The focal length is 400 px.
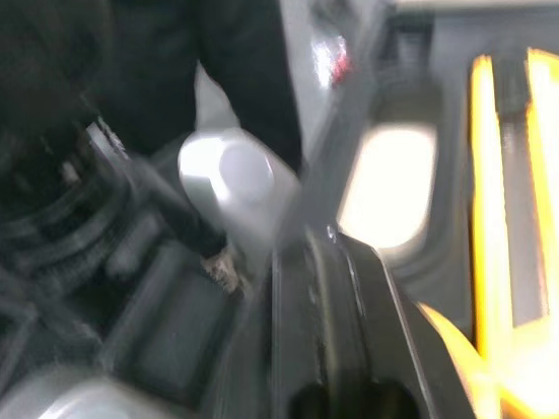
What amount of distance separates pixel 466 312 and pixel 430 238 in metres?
0.03

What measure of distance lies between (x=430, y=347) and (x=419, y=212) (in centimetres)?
7.9

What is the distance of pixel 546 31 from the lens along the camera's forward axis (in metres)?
0.17

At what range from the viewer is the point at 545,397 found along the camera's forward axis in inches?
3.49

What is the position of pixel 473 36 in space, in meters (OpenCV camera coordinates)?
(0.089, -0.080, 0.177)

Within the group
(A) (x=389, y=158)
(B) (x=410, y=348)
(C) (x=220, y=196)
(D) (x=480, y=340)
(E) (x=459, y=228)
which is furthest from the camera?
(C) (x=220, y=196)

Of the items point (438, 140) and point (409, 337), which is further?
point (438, 140)

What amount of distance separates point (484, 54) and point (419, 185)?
0.07m

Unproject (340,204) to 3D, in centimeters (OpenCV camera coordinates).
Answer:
(2.1, -0.2, 13.9)

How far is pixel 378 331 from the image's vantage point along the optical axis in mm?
62

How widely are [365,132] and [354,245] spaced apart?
0.287 ft

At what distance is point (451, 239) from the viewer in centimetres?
12.2

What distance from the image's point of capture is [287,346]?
0.196ft

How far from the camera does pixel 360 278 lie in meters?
0.07

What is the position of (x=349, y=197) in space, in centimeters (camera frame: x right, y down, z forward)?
(2.5, -0.5, 14.5)

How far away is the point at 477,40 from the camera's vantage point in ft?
0.58

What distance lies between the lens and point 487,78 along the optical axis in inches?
6.15

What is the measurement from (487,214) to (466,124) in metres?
0.05

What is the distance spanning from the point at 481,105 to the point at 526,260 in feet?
0.21

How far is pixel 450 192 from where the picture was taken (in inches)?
5.23

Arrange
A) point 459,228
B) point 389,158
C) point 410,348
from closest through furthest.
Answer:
point 410,348
point 459,228
point 389,158

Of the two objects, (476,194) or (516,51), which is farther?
(516,51)

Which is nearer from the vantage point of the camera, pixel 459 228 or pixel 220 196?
pixel 459 228
